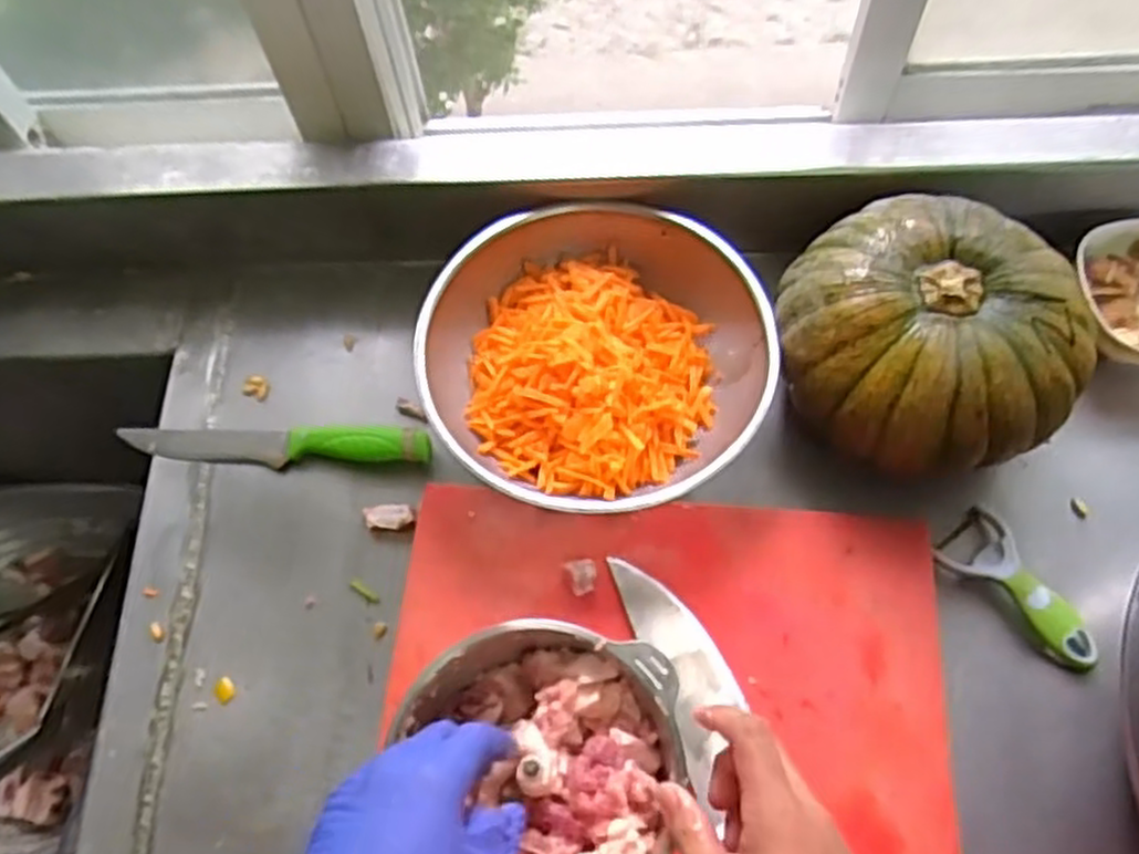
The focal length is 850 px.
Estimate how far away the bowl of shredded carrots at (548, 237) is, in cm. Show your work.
Edge pixels: (414, 362), (781, 362)
True size parallel to the image plane ≈ 30.1 cm
Apparent size = 781 - 414 = 367 px
Depth = focal length × true size / apparent size = 850 × 30.1 / 367 = 69.7 cm
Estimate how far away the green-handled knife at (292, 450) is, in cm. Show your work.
Edge pixels: (133, 448), (432, 442)
True size parallel to the image plane ≈ 25.1 cm
Apparent size = √((432 - 133)² + (448 - 442)²) = 299 px
Depth = focal length × true size / apparent size = 850 × 25.1 / 299 = 71.4 cm
